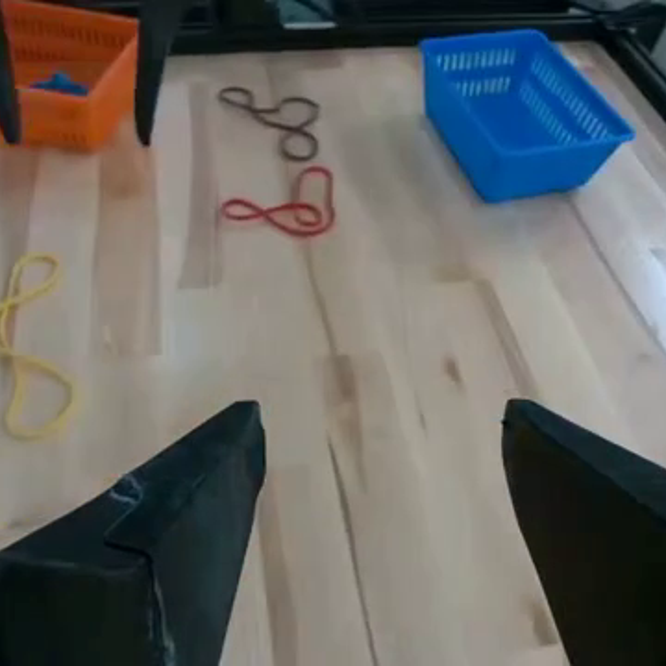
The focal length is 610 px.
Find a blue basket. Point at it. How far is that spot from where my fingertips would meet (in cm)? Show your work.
Where the fingertips would meet: pixel (396, 430), depth ≈ 10.9 cm
Blue basket: pixel (531, 130), depth ≈ 51.5 cm
Forward = object depth - fingertip depth = 51.5 - 10.9 = 40.6 cm
Right of the fingertips ≈ 15.6 cm
Down from the fingertips ≈ -18.8 cm
Straight-line distance = sqrt(forward^2 + right^2 + down^2) = sqrt(40.6^2 + 15.6^2 + (-18.8)^2) = 47.4 cm
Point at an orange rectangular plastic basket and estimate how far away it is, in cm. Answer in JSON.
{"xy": [78, 43], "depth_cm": 49.5}
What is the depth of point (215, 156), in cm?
47.0
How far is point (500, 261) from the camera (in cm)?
42.5
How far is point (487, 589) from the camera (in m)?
0.293
